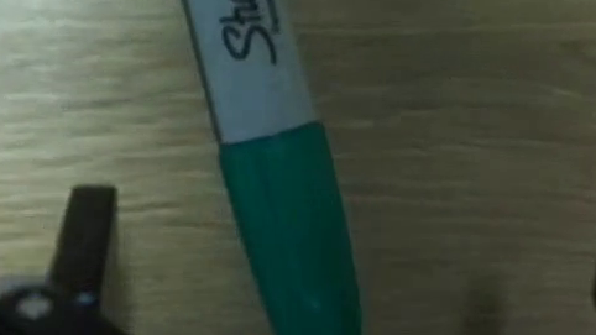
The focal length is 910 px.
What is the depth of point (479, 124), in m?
0.21
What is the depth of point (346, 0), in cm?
20.2
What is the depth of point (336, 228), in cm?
19.2
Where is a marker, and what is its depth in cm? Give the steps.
Position in the image: (246, 17)
Opposite edges: (196, 62), (294, 38)
Size in the image = √((294 − 196)² + (62 − 38)²) = 101 px
True size ≈ 2.1 cm
Distance = focal length × true size / size in the image = 910 × 2.1 / 101 = 18.9 cm
